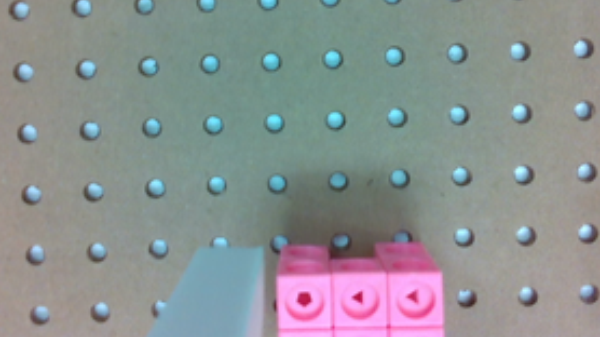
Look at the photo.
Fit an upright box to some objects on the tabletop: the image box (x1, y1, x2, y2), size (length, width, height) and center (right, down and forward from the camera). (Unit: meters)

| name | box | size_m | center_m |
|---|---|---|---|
| pink plastic block | [376, 242, 445, 328] | [0.021, 0.019, 0.041] | [0.041, 0.041, 0.260] |
| pink plastic block | [276, 246, 332, 331] | [0.020, 0.019, 0.045] | [0.002, 0.041, 0.259] |

